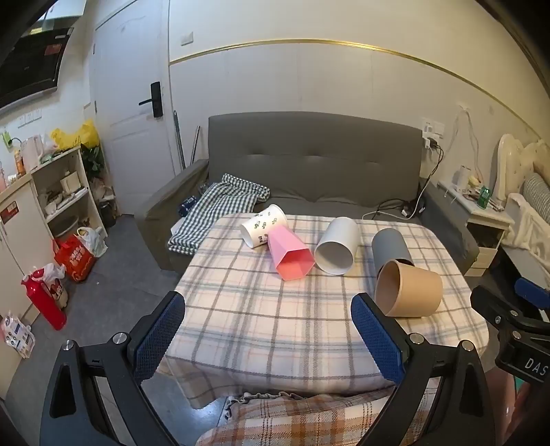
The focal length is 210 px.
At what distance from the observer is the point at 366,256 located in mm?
387

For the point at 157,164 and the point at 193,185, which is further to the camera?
the point at 157,164

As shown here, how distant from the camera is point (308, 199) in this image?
1052 mm

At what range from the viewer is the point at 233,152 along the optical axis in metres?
1.040

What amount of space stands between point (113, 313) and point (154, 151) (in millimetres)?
1082

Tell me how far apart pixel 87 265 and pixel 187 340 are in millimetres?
1328

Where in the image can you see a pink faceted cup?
(290,256)

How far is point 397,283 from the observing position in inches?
11.46

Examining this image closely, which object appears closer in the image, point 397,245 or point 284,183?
point 397,245

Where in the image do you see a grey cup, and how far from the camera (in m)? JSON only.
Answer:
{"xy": [390, 247], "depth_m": 0.314}

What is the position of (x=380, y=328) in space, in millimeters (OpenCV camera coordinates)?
(48, 40, 75)

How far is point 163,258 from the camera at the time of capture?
863 mm

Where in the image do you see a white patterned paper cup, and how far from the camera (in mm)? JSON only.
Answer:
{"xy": [263, 225], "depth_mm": 400}

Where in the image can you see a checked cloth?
(220,209)

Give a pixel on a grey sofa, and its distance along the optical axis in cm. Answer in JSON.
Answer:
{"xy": [309, 165], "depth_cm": 98.3}

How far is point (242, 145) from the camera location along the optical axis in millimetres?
1015

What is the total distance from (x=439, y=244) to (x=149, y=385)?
1.045 meters

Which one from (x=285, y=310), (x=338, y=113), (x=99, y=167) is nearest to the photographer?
(x=285, y=310)

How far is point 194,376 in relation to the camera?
9.59 inches

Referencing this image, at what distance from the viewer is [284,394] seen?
215 mm

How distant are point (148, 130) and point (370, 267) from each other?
4.985ft

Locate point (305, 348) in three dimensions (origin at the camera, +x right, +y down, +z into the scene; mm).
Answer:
(50, 147, 244)

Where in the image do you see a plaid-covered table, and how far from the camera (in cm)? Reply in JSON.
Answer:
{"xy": [261, 319], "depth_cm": 28.5}
